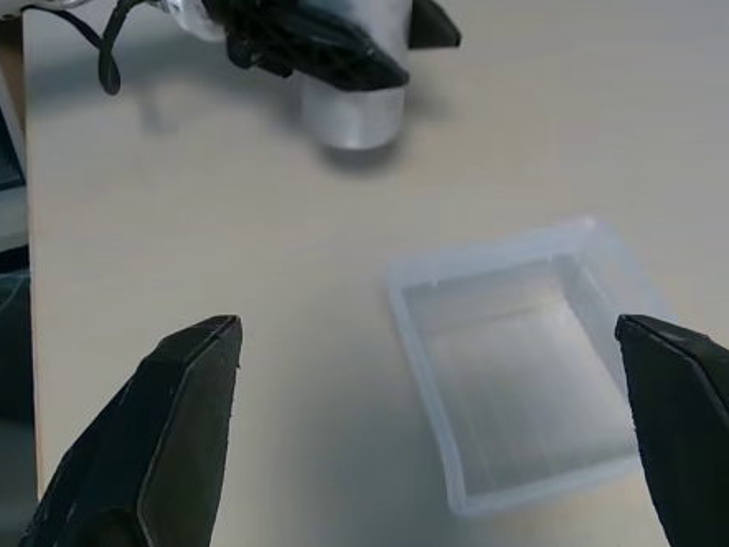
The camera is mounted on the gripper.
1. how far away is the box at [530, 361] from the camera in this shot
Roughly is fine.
approx. 317 millimetres
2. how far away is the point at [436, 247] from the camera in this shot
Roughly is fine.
approx. 369 millimetres
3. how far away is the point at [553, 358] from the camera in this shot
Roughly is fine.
approx. 318 millimetres
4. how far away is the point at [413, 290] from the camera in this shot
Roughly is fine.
approx. 342 millimetres
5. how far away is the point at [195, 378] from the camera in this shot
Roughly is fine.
approx. 100 millimetres
